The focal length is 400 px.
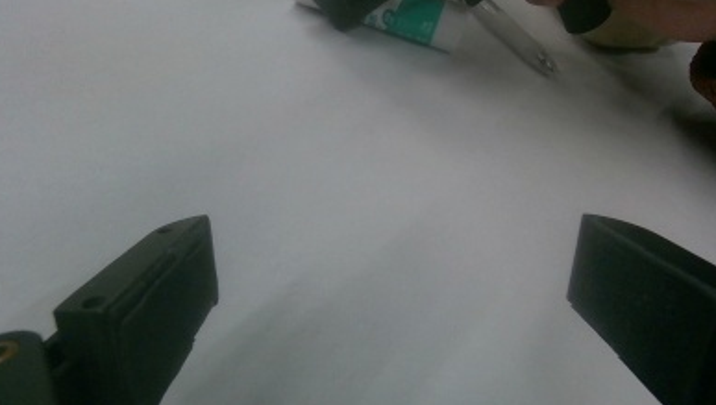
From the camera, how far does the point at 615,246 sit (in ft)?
0.251

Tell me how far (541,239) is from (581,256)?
87 millimetres

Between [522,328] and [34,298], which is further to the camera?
[522,328]

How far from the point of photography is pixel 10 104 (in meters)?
0.159

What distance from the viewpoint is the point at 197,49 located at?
0.646 feet

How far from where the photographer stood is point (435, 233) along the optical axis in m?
0.161

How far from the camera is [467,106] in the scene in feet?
0.684

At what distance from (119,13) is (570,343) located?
25.2cm

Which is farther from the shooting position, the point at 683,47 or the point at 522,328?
the point at 683,47

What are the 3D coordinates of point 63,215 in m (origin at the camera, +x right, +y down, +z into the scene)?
(-0.103, 0.005, 0.138)

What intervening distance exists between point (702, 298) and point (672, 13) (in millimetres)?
209

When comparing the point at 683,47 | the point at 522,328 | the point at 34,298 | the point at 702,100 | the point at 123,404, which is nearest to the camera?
the point at 123,404

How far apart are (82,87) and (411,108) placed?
14.8cm

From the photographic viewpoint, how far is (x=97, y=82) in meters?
0.174

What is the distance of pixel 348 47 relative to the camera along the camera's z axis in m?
0.218

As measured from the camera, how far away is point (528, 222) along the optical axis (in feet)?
0.566

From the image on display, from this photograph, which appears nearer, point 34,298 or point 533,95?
point 34,298

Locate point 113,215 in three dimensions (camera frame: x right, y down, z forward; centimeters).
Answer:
(-8.7, 0.5, 14.1)

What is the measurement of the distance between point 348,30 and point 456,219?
5.02 inches

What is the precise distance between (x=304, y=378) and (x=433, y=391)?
0.136ft

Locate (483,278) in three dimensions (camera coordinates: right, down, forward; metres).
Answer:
(0.048, 0.029, 0.153)

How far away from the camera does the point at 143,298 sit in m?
0.064

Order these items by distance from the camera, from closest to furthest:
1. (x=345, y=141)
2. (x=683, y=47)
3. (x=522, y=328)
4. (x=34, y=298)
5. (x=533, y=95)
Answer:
(x=34, y=298)
(x=522, y=328)
(x=345, y=141)
(x=533, y=95)
(x=683, y=47)
